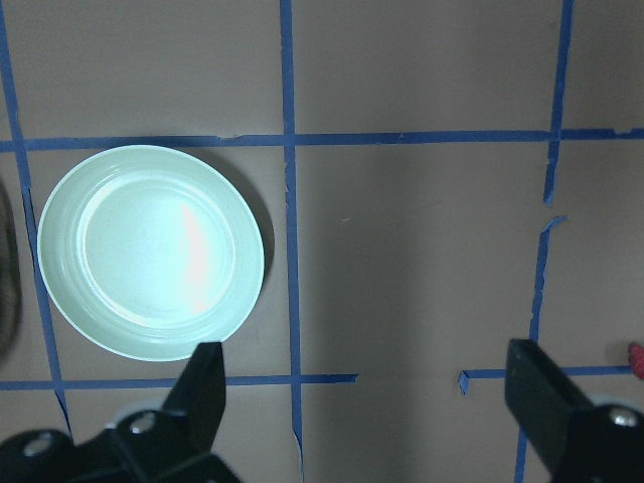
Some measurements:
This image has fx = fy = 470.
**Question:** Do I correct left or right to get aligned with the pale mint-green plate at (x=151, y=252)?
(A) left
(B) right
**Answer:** (A) left

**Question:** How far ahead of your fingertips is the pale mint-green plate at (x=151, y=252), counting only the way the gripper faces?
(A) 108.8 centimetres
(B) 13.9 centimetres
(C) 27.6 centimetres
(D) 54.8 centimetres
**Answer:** (C) 27.6 centimetres

